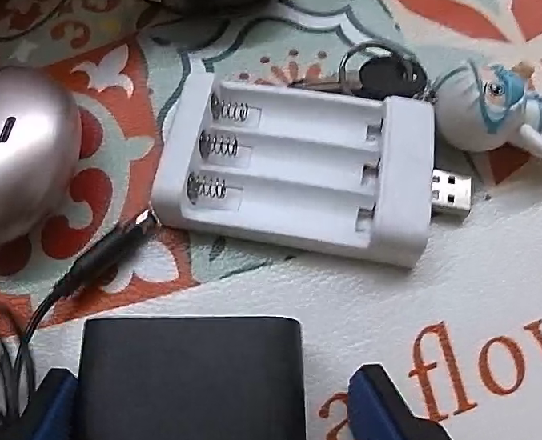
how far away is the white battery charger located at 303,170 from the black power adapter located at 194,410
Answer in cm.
7.2 cm.
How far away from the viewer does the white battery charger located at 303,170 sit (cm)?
13.7 cm.
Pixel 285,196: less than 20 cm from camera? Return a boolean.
True
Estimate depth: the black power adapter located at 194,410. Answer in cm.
9.4 cm.
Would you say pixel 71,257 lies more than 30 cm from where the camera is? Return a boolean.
False
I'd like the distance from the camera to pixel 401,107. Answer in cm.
13.2 cm.
